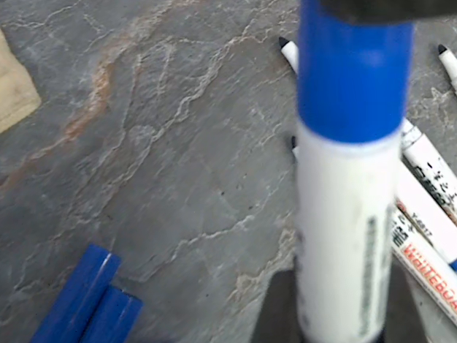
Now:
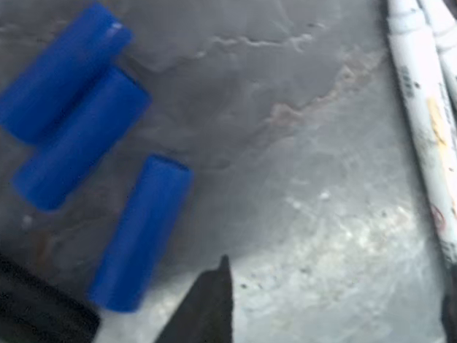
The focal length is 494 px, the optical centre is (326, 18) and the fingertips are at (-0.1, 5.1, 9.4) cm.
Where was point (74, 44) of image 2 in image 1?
[81, 281]
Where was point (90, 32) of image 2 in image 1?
[91, 267]
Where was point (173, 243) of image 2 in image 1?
out of view
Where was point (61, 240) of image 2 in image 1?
out of view
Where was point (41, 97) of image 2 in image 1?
[63, 328]
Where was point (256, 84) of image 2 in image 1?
[219, 266]
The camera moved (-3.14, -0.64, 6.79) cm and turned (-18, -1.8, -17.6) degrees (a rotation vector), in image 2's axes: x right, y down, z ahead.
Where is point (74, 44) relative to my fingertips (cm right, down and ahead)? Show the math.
Match in image 1: (81, 281)
Lens distortion: small, but non-square pixels can throw off triangulation
Estimated depth ≈ 12.1 cm
Right of the camera = (x - centre x) × depth / focal length = (74 - 326) × 12.1 / 494 = -6.2 cm
Down from the camera = (y - centre y) × depth / focal length = (44 - 18) × 12.1 / 494 = 0.6 cm
From the fingertips = (right, down, depth) - fingertips = (-6.2, 0.6, 12.1) - (-0.1, 5.1, 9.4) = (-6.1, -4.5, 2.7) cm
Between the fingers? no
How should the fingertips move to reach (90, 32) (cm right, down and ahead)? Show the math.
Match in image 1: (91, 267)
Lens distortion: small
Corrected for the turn = (91, 267) rotated by (18, 1.8, 17.6) degrees = (91, 24)
Parallax in y = 24 - 32 = -8 px, too small to triangulate
Estimated depth ≈ 12.2 cm
Right of the camera = (x - centre x) × depth / focal length = (90 - 326) × 12.2 / 494 = -5.8 cm
Down from the camera = (y - centre y) × depth / focal length = (32 - 18) × 12.2 / 494 = 0.3 cm
From the fingertips = (right, down, depth) - fingertips = (-5.8, 0.3, 12.2) - (-0.1, 5.1, 9.4) = (-5.7, -4.8, 2.8) cm
Between the fingers? no
